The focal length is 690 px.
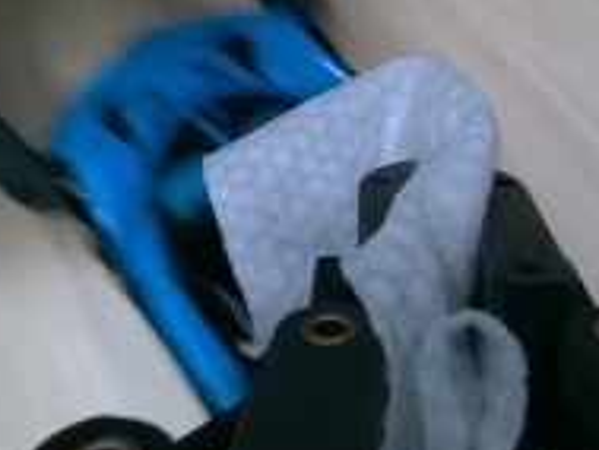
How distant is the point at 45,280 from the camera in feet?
0.53

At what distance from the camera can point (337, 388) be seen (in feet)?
0.20

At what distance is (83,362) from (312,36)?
86mm

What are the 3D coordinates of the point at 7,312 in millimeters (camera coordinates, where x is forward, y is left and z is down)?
(161, 64, 19)

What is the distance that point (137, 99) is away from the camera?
154 millimetres

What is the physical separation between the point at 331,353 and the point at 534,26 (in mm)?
141

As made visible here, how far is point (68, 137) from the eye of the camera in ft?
0.49

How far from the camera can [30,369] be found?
155 mm

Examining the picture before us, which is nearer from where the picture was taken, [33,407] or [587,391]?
[587,391]

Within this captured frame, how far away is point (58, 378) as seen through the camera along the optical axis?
153 mm

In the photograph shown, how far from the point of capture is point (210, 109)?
149mm

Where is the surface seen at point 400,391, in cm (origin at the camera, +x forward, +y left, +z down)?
(7.5, -1.1, 1.8)

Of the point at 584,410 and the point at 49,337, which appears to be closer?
the point at 584,410

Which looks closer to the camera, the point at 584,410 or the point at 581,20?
the point at 584,410

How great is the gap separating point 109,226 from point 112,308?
2.7 cm

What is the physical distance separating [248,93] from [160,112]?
0.063 feet

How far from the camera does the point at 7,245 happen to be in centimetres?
16.7

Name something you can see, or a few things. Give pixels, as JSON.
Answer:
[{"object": "white wet wipe", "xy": [394, 217]}]
